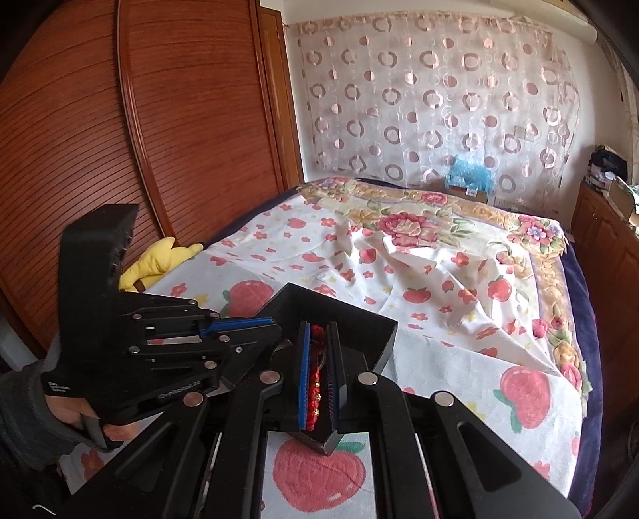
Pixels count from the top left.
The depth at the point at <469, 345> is 15.9 inches.
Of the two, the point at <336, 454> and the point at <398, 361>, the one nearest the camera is the point at <336, 454>.
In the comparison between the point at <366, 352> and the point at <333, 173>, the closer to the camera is the point at <366, 352>.
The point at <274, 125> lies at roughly 44.0 inches from the camera.
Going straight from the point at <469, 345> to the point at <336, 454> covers 14.4 inches.
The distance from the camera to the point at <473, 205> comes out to 39.8 inches.
